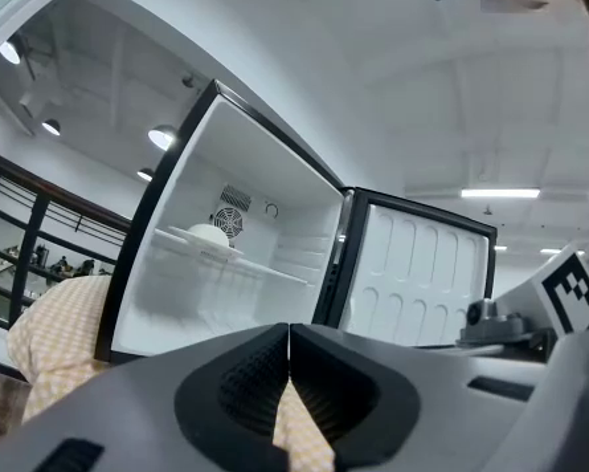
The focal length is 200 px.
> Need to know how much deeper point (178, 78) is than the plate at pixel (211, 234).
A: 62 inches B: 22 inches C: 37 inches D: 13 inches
A
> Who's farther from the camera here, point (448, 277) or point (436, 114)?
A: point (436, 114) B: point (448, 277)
A
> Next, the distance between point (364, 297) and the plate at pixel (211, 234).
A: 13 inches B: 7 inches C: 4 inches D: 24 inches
A
